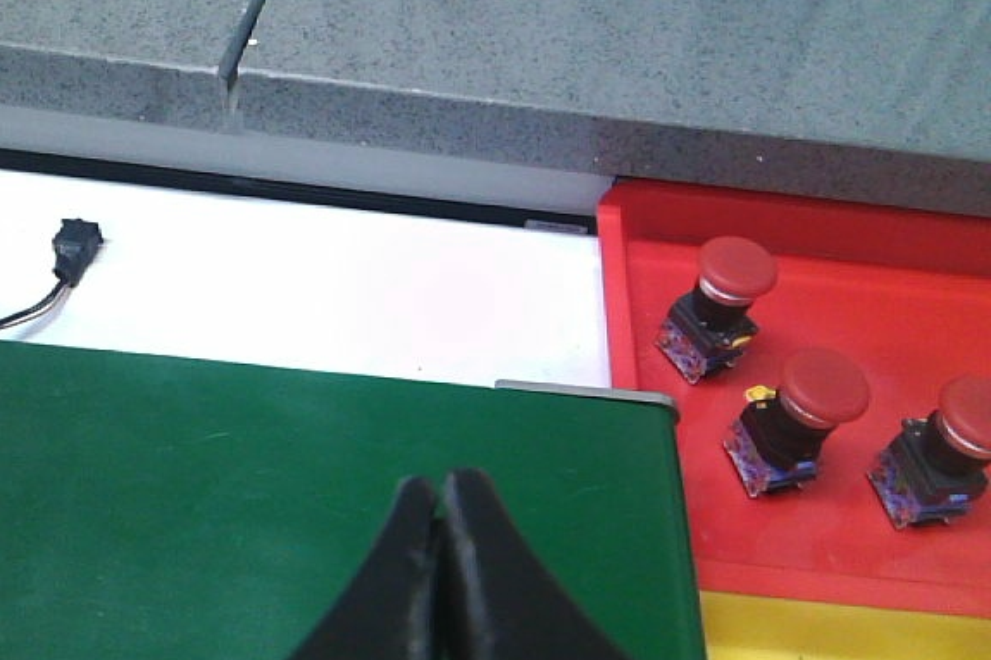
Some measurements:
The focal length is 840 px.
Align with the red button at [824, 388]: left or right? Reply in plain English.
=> Right!
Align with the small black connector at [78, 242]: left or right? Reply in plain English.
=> Left!
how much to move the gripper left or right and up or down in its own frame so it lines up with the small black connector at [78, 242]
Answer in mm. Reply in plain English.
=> Move 201 millimetres left and 60 millimetres down.
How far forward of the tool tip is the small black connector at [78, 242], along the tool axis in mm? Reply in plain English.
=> It's 363 millimetres.
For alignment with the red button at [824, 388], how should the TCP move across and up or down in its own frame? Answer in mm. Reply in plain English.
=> You'd move 164 millimetres right and 87 millimetres down.
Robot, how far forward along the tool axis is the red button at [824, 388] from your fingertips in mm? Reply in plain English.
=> 225 millimetres in the pointing direction.
